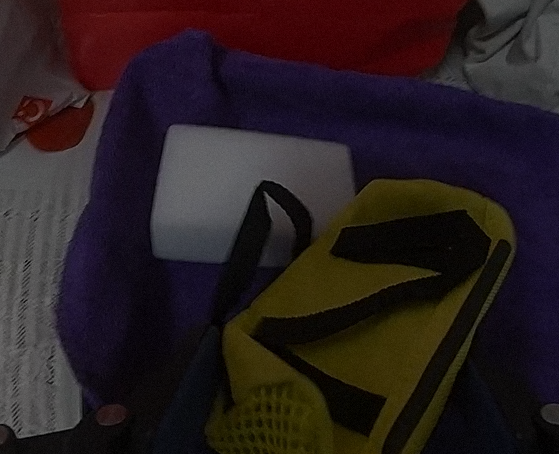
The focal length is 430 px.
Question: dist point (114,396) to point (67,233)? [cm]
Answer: 9.1 cm

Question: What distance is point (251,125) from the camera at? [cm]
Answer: 21.1 cm

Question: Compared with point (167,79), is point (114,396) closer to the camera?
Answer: yep

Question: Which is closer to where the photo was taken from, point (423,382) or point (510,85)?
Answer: point (423,382)

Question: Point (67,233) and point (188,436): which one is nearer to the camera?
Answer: point (188,436)

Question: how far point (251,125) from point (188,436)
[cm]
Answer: 15.9 cm

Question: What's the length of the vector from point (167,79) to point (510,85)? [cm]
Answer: 21.9 cm

